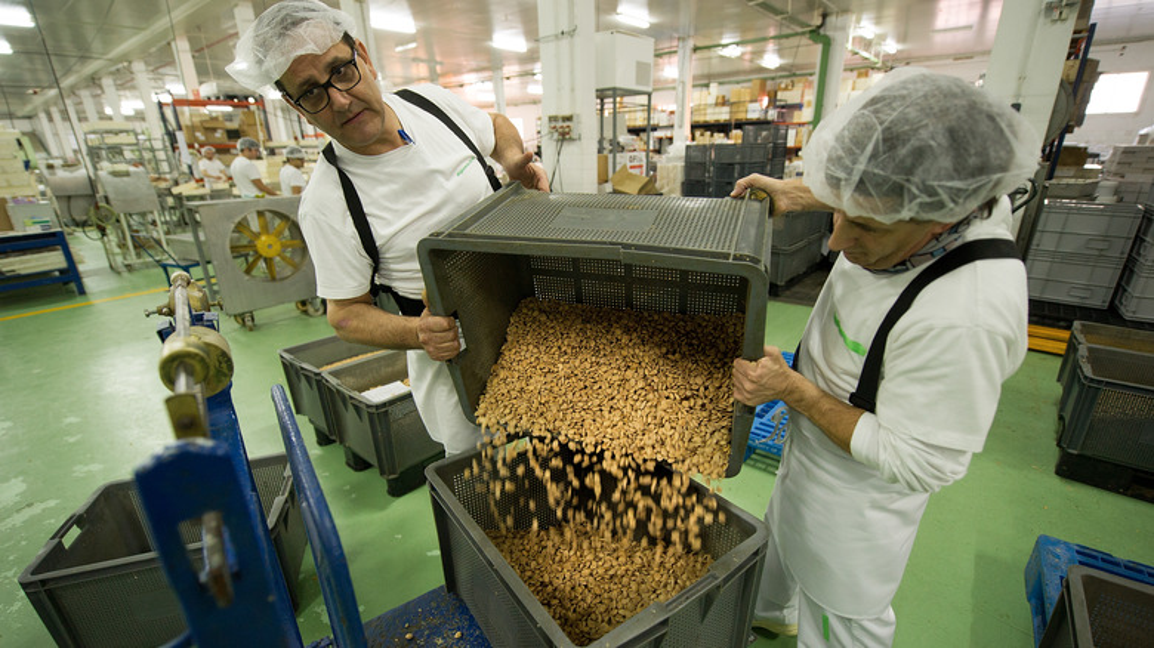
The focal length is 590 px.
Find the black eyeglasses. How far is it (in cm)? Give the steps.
Location: (335, 82)
Edges: (302, 110), (355, 65)
Span in pixels = sqrt((355 - 302)^2 + (110 - 65)^2) = 70 px
Physical span: about 12.4 cm
Distance = focal length * physical span / span in pixels = 590 * 12.4 / 70 = 104.5 cm
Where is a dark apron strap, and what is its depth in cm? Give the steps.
Location: (369, 238)
Edges: (324, 147), (404, 314)
Span in pixels = sqrt((404 - 324)^2 + (314 - 147)^2) = 185 px
Physical span: about 35.2 cm
Distance = focal length * physical span / span in pixels = 590 * 35.2 / 185 = 112.3 cm
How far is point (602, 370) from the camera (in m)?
1.092
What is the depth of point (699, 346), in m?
1.092
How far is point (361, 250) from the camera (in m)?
1.148
